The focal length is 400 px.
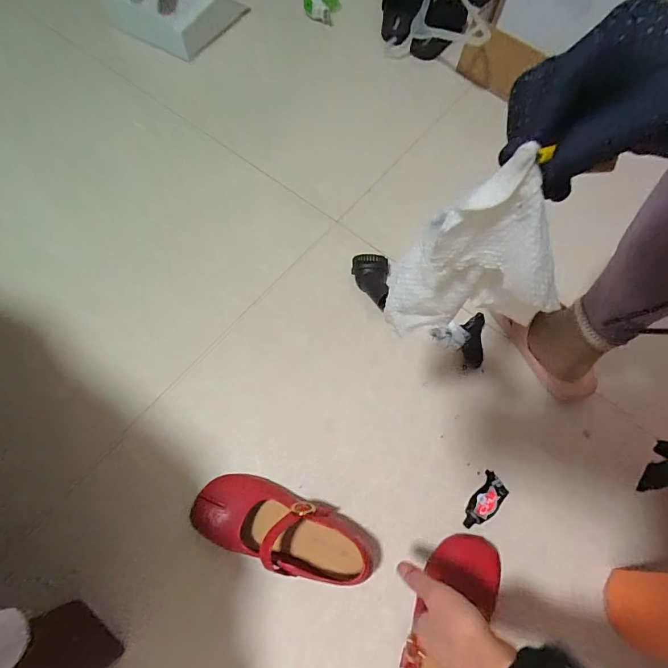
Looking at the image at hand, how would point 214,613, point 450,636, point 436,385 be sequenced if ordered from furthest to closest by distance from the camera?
point 436,385, point 214,613, point 450,636

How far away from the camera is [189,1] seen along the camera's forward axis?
851mm

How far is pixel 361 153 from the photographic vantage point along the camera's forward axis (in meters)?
1.079

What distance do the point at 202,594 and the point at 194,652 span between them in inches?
2.45

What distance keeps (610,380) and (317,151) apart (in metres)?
0.867

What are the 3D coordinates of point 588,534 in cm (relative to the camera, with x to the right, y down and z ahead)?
(38.3, 30.2, 59.7)

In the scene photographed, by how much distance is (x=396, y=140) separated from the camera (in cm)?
104.5

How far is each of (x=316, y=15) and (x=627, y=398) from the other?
1.119 m

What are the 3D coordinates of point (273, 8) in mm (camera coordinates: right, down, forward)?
(-157, -843, 1024)

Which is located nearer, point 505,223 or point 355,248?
point 505,223

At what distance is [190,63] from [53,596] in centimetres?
106.9

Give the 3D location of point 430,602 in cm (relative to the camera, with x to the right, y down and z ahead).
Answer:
(9.5, 26.4, 38.9)

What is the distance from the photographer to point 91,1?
2.739 ft

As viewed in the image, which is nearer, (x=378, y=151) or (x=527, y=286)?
(x=527, y=286)

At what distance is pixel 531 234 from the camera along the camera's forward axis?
0.700ft

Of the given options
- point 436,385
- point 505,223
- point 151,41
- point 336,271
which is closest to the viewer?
point 505,223

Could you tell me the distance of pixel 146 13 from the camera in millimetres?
856

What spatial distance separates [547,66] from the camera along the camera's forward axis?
20.7 cm

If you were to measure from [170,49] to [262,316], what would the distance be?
707mm

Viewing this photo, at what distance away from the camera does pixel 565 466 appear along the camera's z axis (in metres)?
0.629

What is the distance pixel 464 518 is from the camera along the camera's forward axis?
58.3cm

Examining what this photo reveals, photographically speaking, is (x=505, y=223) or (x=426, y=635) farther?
(x=426, y=635)

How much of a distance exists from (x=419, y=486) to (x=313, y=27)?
1.079 meters
